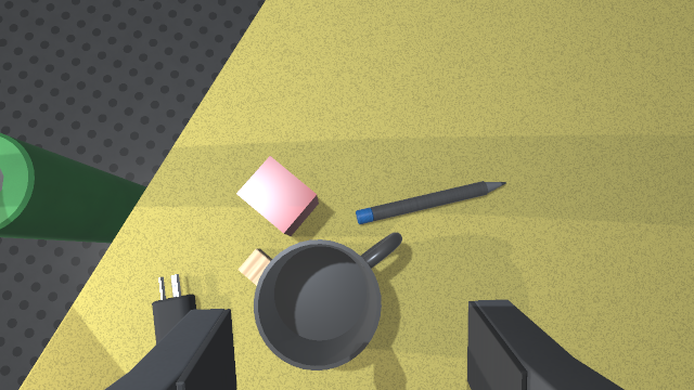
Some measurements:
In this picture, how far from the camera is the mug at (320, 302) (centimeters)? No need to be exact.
36 centimeters or so.
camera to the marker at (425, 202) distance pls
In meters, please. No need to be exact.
Its depth is about 0.36 meters.
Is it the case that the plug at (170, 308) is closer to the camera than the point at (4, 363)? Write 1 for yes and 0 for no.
1
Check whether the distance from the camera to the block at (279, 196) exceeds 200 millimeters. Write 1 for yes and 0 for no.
1
